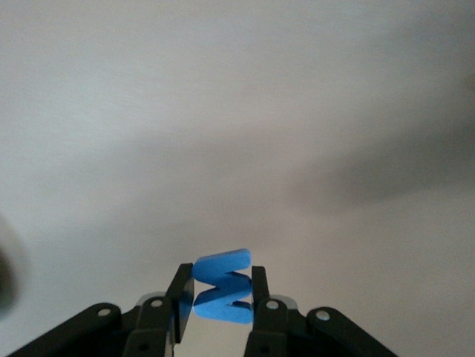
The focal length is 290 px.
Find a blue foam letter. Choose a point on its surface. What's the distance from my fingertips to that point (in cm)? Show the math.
Where the fingertips would meet: pixel (221, 290), depth ≈ 16.4 cm
Blue foam letter: pixel (222, 296), depth ≈ 14.9 cm
Forward = object depth − fingertip depth = 14.9 − 16.4 = -1.5 cm
Right of the fingertips ≈ 0.1 cm
Down from the fingertips ≈ -0.3 cm
Distance = √(forward² + right² + down²) = √((-1.5)² + 0.1² + (-0.3)²) = 1.5 cm
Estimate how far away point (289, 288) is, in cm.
29.9
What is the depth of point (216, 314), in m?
0.151
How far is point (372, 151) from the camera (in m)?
0.240
